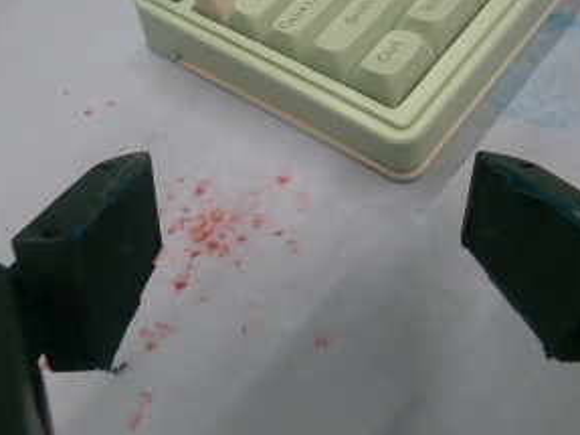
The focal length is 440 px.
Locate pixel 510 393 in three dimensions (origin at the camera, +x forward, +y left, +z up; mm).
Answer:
(108, -54, -43)

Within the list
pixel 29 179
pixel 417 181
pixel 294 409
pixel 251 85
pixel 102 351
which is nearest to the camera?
pixel 102 351

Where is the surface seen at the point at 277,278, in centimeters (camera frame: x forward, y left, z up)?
(13.9, 0.4, -1.9)

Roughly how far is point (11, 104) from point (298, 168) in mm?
167

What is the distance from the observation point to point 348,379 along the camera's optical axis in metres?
0.120

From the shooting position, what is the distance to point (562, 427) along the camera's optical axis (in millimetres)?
102

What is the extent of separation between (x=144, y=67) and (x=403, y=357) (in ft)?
0.564

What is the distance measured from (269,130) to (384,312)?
0.267ft

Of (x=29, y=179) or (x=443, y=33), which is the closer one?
(x=443, y=33)

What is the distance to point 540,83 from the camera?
143mm

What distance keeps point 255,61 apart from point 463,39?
0.068m

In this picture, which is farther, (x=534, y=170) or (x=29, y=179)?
(x=29, y=179)

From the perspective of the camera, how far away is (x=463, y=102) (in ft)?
0.447

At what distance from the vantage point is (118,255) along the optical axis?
0.283 ft

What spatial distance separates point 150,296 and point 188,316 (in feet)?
0.057

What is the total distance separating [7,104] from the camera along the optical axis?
225 mm

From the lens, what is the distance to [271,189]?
6.09 inches

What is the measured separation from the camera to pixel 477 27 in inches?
5.25

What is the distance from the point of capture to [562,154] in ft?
0.430

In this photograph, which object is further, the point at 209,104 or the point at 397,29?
the point at 209,104

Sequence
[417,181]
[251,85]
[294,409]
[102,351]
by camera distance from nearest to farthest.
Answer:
[102,351]
[294,409]
[417,181]
[251,85]

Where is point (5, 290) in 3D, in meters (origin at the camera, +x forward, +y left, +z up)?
(0.068, 0.045, -0.011)
